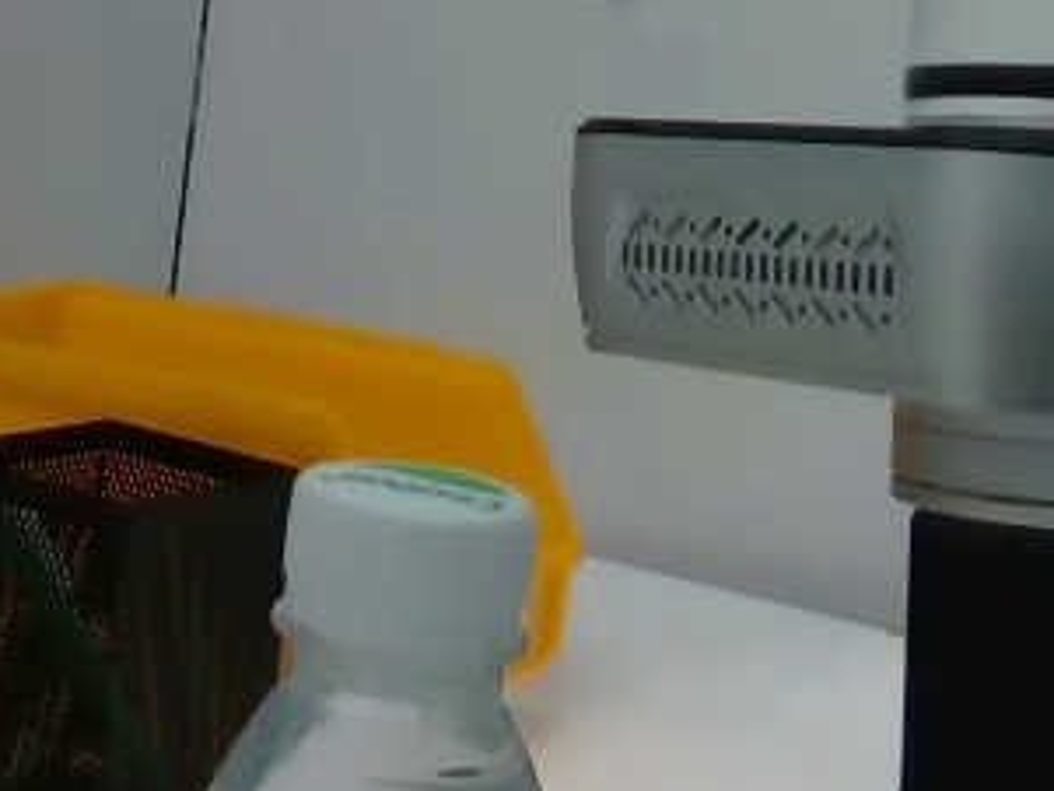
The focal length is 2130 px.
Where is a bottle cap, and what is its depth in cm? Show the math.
Location: (404, 558)
Endpoints: (289, 544), (529, 570)
Size in pixels = sqrt((529 - 289)^2 + (570 - 544)^2) = 241 px
Physical size ≈ 3.0 cm
Depth = focal length * physical size / size in pixels = 2130 * 3.0 / 241 = 26.5 cm
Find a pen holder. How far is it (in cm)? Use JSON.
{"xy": [99, 568], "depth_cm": 52.1}
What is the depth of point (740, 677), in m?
0.793
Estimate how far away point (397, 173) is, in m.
0.988
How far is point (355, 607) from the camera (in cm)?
26.1
